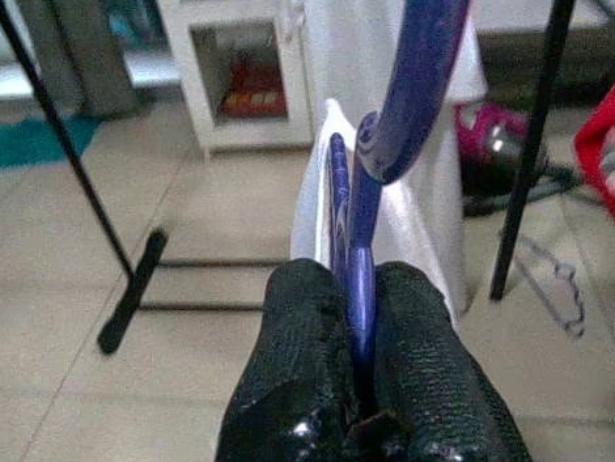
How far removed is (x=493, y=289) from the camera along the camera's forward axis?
104.9 cm

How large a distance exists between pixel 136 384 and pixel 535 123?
2.832 feet

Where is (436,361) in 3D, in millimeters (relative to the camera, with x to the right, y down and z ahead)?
(16, 16, 63)

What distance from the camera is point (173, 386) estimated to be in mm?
1022

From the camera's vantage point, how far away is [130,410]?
3.278 feet

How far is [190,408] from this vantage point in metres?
0.98

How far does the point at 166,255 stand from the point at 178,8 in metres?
0.62

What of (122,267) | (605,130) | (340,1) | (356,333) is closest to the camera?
(356,333)

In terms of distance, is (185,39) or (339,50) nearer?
(339,50)

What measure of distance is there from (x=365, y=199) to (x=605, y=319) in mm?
1093

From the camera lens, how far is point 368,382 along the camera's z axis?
7.1 centimetres

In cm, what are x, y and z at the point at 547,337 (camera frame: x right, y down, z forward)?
(45.6, 20.2, 98.7)

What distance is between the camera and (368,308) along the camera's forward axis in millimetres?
77

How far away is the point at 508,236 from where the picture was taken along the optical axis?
37.38 inches

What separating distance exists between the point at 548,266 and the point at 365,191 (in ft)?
3.79

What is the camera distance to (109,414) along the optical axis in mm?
999

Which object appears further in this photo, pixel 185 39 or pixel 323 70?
pixel 185 39
